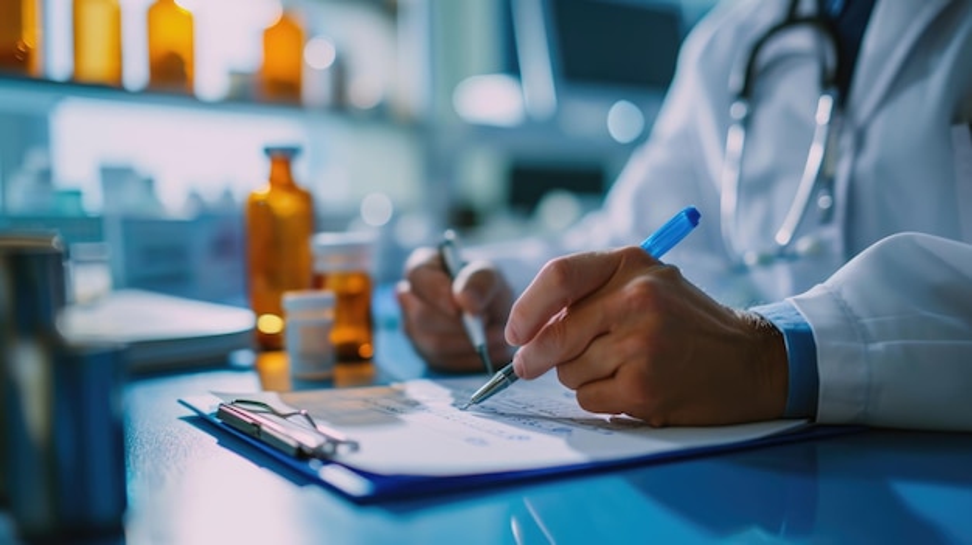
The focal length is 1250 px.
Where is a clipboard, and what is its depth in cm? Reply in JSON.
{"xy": [395, 438], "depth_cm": 56.1}
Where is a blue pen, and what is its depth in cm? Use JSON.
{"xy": [649, 244], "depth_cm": 64.6}
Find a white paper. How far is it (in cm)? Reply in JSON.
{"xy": [489, 426], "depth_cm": 59.1}
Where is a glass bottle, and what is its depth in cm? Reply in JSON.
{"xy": [277, 244], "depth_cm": 91.5}
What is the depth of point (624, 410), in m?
0.60
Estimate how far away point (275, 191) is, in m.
0.92
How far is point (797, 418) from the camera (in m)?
0.62
